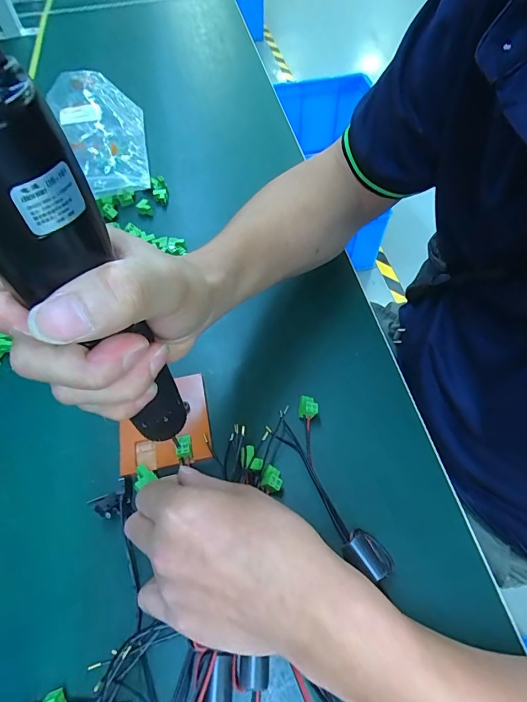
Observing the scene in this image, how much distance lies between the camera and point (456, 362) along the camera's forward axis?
0.367 metres

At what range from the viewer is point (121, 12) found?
812 mm

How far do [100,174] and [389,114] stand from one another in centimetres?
33.1

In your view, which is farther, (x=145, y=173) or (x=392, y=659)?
(x=145, y=173)

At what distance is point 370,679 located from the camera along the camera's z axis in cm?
18.3

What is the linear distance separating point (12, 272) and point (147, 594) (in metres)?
0.207

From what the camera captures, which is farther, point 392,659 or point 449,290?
point 449,290

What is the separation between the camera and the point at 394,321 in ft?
1.737

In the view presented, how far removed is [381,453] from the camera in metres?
0.318

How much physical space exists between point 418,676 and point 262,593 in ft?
0.255

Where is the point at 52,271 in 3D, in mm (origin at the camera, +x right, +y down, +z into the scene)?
(-79, -30, 149)

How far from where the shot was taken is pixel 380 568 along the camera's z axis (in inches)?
10.25

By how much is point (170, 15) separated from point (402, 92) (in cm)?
76.8

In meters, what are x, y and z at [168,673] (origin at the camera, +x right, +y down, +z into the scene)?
(-0.058, 0.197, 0.242)

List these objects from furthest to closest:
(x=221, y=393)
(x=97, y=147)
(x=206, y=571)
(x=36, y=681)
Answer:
(x=97, y=147) → (x=221, y=393) → (x=36, y=681) → (x=206, y=571)

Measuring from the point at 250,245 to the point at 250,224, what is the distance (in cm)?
2.2

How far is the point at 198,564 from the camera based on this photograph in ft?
0.689

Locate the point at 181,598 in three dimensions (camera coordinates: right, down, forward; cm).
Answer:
(-4.4, 13.5, 21.7)

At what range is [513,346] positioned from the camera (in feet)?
0.974

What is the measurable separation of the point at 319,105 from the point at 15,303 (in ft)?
4.284

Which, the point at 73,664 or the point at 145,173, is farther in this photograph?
the point at 145,173

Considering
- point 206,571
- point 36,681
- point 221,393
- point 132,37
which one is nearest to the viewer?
point 206,571

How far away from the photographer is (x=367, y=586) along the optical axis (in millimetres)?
197
